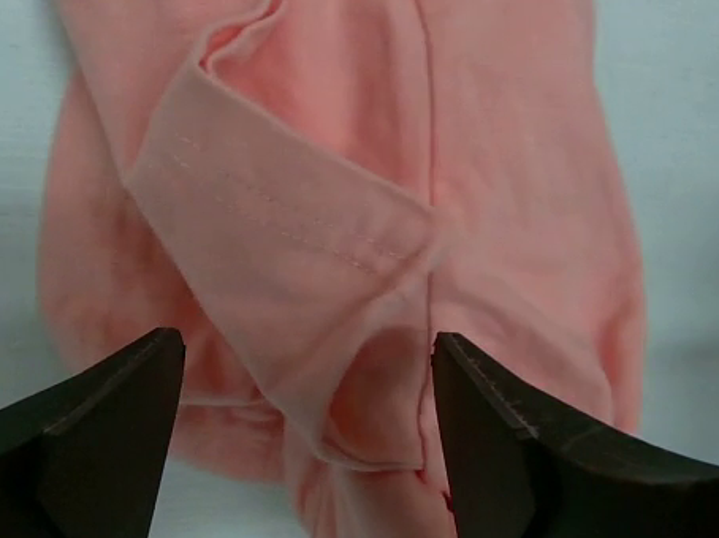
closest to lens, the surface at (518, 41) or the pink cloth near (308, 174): The pink cloth near (308, 174).
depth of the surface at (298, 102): 0.18 m.
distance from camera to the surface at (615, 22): 0.24 m.
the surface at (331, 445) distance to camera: 0.17 m.
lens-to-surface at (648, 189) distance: 0.27 m.
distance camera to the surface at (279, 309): 0.17 m.
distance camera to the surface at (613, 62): 0.25 m.
